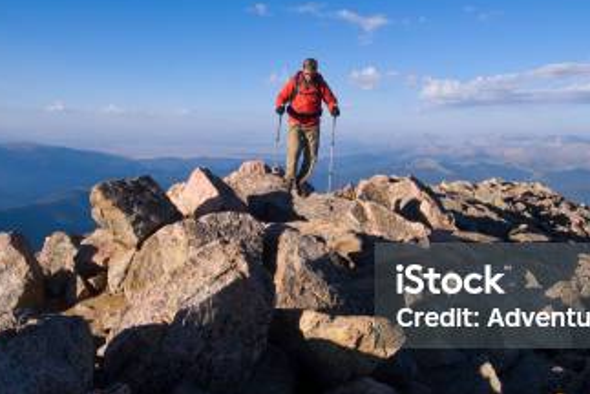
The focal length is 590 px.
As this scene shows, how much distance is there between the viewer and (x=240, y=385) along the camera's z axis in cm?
921

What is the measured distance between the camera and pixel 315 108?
24207 mm

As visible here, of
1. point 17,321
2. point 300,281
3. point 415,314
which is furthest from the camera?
point 415,314

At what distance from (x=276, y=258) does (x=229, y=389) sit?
3.73 meters

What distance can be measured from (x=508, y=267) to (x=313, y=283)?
8.25 meters

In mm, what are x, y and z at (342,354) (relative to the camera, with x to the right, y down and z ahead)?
(760, 2563, 9733)

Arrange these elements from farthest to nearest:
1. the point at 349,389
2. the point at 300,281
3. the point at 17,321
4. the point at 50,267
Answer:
1. the point at 50,267
2. the point at 300,281
3. the point at 349,389
4. the point at 17,321

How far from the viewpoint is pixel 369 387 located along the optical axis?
9.17 meters

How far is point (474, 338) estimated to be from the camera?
46.2ft

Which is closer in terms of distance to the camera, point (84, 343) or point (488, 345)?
point (84, 343)

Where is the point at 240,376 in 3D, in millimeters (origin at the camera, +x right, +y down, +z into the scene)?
(-859, 2784, 9237)

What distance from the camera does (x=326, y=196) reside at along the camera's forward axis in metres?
21.3

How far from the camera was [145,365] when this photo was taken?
8.86m

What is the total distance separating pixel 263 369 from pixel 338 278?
340 cm

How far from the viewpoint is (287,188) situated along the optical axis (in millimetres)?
23262

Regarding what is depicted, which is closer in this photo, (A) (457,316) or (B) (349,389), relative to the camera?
(B) (349,389)

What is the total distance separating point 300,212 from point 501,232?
787 cm

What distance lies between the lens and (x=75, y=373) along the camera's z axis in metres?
7.21

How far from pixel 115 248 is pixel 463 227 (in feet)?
40.2

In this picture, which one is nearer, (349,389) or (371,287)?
(349,389)

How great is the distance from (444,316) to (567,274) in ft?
20.6

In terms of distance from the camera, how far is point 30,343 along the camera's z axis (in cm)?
696

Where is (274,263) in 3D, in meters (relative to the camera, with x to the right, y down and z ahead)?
(-0.44, 1.40, 12.48)
